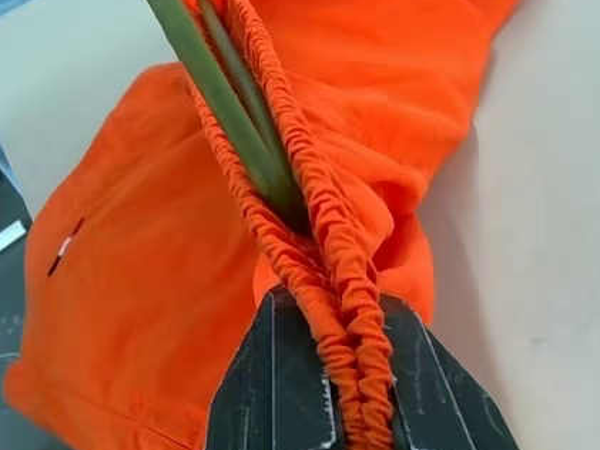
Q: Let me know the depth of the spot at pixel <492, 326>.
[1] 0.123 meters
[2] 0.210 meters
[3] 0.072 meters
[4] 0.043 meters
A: 2
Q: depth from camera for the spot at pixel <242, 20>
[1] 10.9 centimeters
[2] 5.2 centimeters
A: 1
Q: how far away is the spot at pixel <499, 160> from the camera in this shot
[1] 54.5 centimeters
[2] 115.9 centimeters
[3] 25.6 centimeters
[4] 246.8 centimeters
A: 3
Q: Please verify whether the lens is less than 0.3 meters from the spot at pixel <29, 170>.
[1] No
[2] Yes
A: 1
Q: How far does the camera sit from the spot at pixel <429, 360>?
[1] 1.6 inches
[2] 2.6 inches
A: 2
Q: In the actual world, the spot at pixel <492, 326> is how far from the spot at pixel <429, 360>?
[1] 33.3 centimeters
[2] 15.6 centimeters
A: 2
